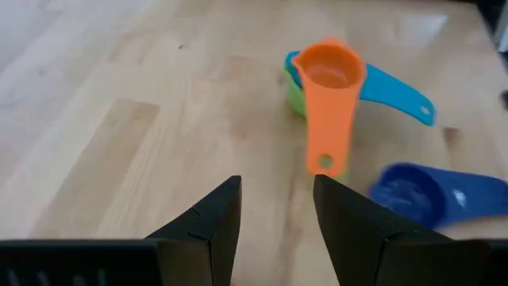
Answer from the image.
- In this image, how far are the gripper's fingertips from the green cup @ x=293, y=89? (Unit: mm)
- 150mm.
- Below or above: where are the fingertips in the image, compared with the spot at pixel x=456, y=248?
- Above.
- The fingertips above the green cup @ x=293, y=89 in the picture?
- No.
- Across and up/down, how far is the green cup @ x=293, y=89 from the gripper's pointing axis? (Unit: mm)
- 24mm to the right and 22mm up.
